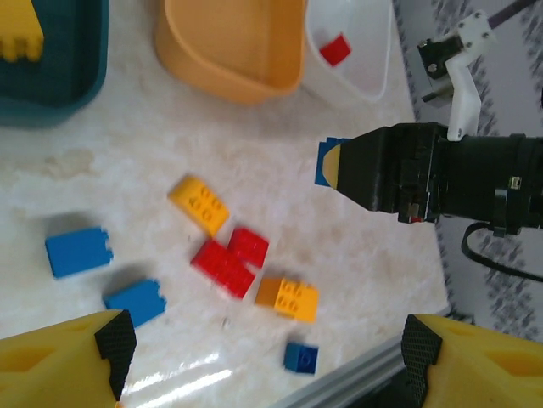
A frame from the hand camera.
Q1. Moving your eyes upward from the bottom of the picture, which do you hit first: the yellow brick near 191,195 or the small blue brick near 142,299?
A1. the small blue brick

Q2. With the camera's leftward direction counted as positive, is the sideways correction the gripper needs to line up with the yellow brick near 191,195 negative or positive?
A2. positive

